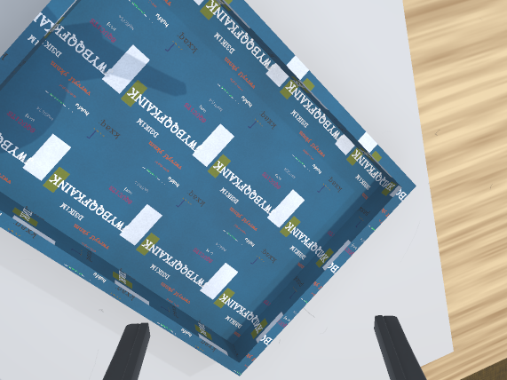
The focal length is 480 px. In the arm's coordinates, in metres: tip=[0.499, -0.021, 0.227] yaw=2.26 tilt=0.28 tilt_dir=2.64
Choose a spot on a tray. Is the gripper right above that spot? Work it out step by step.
Tray: at (180, 156)
Where the gripper would land: (196, 180)
Error right in the image ≈ -0.007 m
Error up in the image ≈ 0.015 m
Image right, in the arm's axes = (cos(yaw), sin(yaw)) = (cos(2.26), sin(2.26)) = (-0.636, 0.772)
Image up, in the arm's axes = (-sin(yaw), cos(yaw)) = (-0.772, -0.636)
Move = error right * image right + error up * image up = -0.007 * (-0.636, 0.772) + 0.015 * (-0.772, -0.636) = (-0.007, -0.015) m
Goal = tip + move = (0.499, -0.021) + (-0.007, -0.015) = (0.492, -0.036) m
Length of the move = sqrt((-0.007)^2 + (-0.015)^2) = 0.017 m
Lined up (within 0.02 m)? 0.017 < 0.02, so yes
